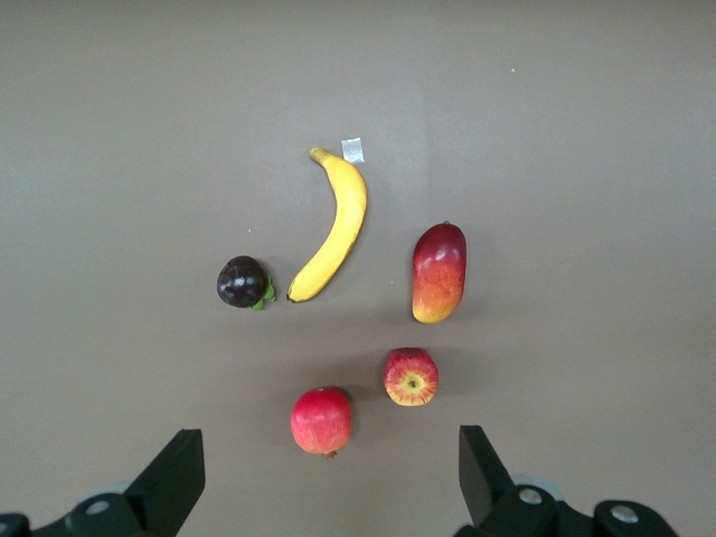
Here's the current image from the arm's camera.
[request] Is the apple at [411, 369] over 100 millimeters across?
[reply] nope
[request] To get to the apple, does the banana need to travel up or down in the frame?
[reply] down
